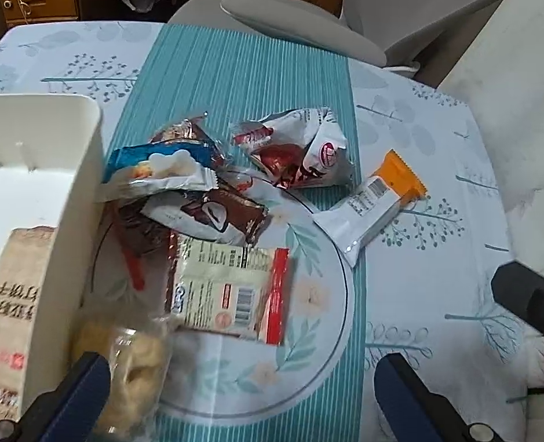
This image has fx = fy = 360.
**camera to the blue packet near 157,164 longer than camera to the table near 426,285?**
No.

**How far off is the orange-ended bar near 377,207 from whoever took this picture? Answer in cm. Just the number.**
30.0

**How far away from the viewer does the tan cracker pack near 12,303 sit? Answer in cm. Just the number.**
18.0

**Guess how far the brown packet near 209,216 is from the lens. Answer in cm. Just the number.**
25.0

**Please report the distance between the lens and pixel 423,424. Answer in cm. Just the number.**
7.5

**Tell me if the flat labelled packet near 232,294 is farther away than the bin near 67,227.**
Yes.

